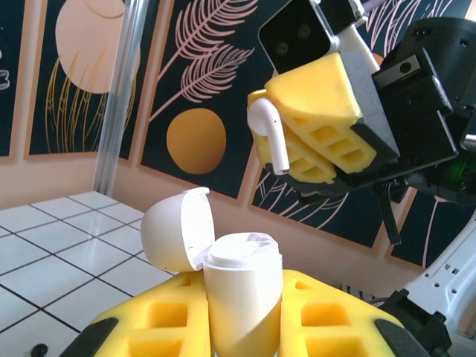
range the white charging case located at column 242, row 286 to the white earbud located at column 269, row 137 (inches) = 2.5
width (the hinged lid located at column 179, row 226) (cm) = 2.2
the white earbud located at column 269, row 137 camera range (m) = 0.115
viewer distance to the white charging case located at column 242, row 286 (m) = 0.068
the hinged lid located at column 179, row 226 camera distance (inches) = 2.9
